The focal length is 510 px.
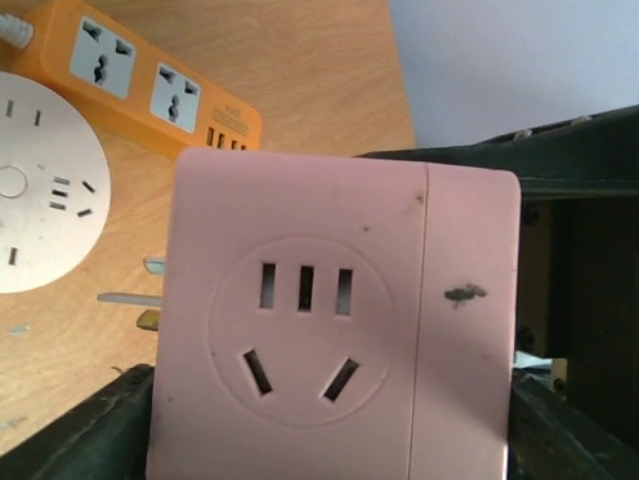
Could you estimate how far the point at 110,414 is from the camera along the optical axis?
73mm

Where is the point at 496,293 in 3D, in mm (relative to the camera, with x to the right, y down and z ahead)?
(29, 9, 82)

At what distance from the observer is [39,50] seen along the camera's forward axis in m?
0.238

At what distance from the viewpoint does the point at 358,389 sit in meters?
0.081

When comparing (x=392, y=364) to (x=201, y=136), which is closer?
(x=392, y=364)

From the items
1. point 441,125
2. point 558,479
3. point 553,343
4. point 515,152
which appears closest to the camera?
point 558,479

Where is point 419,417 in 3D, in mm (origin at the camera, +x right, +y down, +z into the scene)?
(16, 28, 81)

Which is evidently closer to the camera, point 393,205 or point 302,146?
point 393,205

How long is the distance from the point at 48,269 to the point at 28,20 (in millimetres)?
128

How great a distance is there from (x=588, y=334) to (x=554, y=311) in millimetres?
11

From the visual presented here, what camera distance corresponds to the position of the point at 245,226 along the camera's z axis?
83mm

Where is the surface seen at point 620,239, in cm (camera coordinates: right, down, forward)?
(8.0, 0.0, 13.2)

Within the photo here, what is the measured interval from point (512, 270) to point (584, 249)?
7.7cm

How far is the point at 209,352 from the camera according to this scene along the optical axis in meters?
0.082

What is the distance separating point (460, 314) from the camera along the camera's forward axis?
0.267 feet

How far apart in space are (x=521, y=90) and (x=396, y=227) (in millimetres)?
639

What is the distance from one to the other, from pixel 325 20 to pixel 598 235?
432 millimetres

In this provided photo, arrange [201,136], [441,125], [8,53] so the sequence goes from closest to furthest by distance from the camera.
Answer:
1. [8,53]
2. [201,136]
3. [441,125]

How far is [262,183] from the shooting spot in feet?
0.276

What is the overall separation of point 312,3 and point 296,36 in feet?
0.166

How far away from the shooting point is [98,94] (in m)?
0.260

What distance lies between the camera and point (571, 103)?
2.026ft

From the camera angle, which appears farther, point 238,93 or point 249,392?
point 238,93
